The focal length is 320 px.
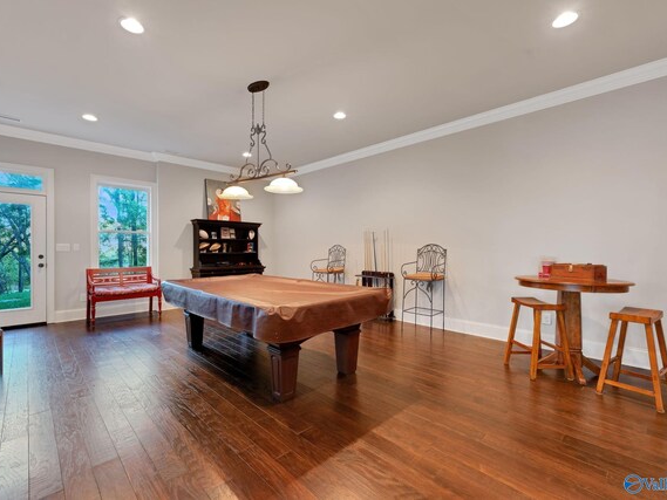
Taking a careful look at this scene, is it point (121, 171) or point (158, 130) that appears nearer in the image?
point (158, 130)

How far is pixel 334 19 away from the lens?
7.65 ft

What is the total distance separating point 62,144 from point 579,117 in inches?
273

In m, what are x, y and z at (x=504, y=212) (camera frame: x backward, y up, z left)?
(-4.00, 0.46, -2.11)

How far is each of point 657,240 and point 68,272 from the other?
24.2 ft

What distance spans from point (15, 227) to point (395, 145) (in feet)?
18.9

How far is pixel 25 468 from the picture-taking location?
159cm

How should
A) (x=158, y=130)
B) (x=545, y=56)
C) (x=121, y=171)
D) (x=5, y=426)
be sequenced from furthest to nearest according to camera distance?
(x=121, y=171), (x=158, y=130), (x=545, y=56), (x=5, y=426)

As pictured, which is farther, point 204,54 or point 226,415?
point 204,54

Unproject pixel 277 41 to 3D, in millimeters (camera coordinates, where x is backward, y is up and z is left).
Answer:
(-2556, 1705, 466)

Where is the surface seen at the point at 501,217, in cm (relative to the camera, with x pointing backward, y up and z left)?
(-403, 41, -208)

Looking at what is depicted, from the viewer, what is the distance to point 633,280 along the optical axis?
319 cm

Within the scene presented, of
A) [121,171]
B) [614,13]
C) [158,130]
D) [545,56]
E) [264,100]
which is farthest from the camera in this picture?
[121,171]

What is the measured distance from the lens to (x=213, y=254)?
615 centimetres

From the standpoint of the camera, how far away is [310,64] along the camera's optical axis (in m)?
2.90

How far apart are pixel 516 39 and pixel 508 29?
0.17m

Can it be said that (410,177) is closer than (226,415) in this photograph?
No

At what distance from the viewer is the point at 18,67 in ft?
9.21

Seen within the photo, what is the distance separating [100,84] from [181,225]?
9.92ft

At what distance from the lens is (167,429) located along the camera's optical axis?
1982 millimetres

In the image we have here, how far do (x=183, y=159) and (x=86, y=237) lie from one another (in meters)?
2.10

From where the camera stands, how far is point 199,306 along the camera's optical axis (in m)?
2.77

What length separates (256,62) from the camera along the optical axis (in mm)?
2841
